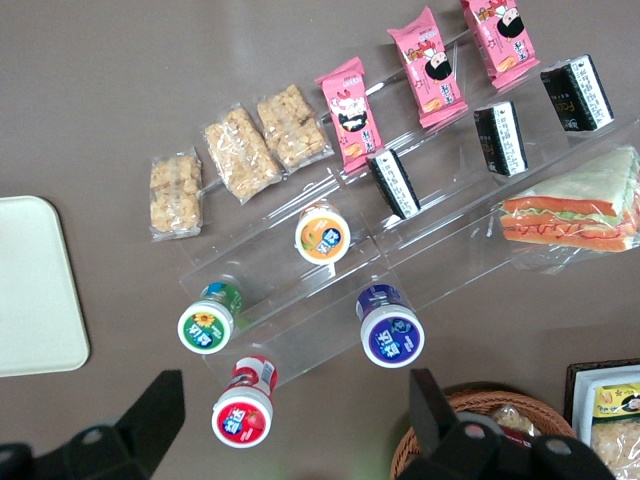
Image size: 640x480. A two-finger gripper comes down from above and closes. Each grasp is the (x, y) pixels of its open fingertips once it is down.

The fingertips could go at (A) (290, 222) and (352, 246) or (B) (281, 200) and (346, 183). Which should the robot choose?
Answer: A

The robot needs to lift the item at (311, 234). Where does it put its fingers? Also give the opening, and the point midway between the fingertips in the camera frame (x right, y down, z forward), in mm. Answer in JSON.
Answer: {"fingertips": [[287, 234], [356, 230]], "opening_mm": 74, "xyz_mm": [-3, -9, 411]}

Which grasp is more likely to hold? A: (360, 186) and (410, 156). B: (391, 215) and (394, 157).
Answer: A

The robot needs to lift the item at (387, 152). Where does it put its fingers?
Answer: [[370, 193], [411, 172]]

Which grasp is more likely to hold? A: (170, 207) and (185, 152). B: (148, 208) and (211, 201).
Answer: B

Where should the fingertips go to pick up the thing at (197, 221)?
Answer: [[146, 198], [211, 192]]

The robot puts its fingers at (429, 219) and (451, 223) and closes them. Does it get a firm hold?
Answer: No

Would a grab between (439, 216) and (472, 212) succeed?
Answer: No

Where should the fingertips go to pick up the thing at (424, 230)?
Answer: [[434, 211], [445, 231]]

